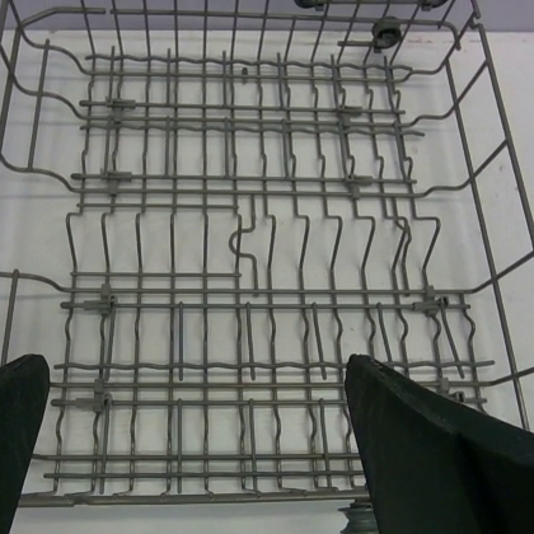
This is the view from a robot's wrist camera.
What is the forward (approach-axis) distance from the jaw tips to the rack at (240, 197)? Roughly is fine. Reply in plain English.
Estimated 30 centimeters.
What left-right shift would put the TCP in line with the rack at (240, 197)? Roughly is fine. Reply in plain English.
It comes to 3 centimeters to the right.
